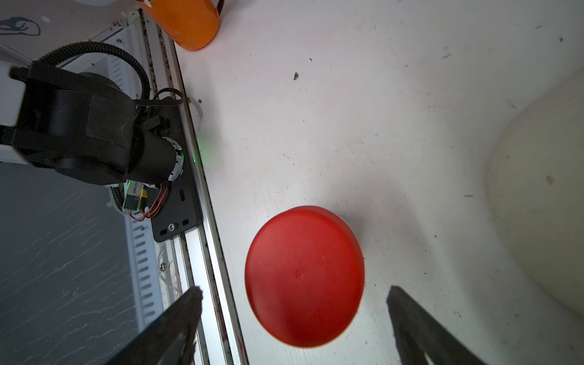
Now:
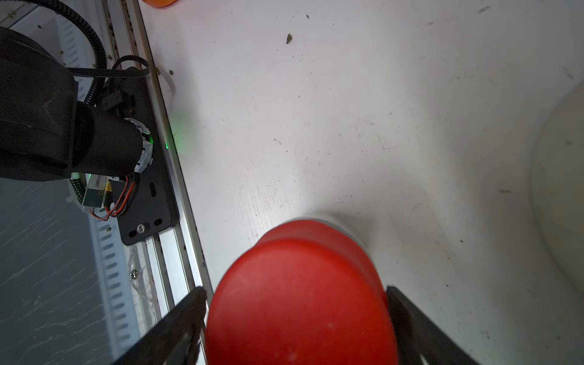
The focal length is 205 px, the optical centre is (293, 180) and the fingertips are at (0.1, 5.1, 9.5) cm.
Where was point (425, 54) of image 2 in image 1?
[403, 89]
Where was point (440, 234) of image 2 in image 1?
[418, 231]
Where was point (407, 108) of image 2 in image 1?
[390, 130]
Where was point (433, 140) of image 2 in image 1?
[410, 155]
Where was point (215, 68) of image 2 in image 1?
[236, 98]
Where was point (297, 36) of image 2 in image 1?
[302, 74]
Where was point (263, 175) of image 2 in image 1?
[274, 183]
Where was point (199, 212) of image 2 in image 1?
[220, 215]
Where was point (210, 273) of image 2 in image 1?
[228, 266]
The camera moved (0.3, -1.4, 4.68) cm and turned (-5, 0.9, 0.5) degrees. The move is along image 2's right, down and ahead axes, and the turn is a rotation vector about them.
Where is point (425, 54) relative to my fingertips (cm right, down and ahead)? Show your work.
Match in image 1: (403, 89)
Lens distortion: small
Corrected for the turn = (403, 89) rotated by (5, -0.9, -0.5) degrees = (403, 67)
Shift in x = 403 - 425 = -22 px
Pixels from centre = 403 - 293 = 110 px
Depth = (focal length * move right - pixels from centre * move ahead) / shift = (205 * 0.3 - 110 * 4.68) / (-22) = (61.5 - 514.8) / (-22) = -453.3 / (-22) = 20.6 cm
Right of the camera ~ 13.3 cm
Down from the camera ~ -11.8 cm
From the fingertips = (right, down, depth) - fingertips = (13.3, -11.8, 20.6) - (0.1, 5.1, 9.5) = (13.2, -16.9, 11.1) cm
Is that point where the fingertips would close? no
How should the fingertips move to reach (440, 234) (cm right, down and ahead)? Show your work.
Match in image 1: (418, 231)
Lens distortion: small
Corrected for the turn = (418, 231) rotated by (5, -0.9, -0.5) degrees = (412, 211)
Shift in x = 412 - 440 = -28 px
Pixels from centre = 412 - 293 = 119 px
Depth = (focal length * move right - pixels from centre * move ahead) / shift = (205 * 0.3 - 119 * 4.68) / (-28) = (61.5 - 556.92) / (-28) = -495.42 / (-28) = 17.7 cm
Right of the camera ~ 12.8 cm
Down from the camera ~ 4.4 cm
From the fingertips = (right, down, depth) - fingertips = (12.8, 4.4, 17.7) - (0.1, 5.1, 9.5) = (12.7, -0.7, 8.2) cm
Is that point where the fingertips would close? no
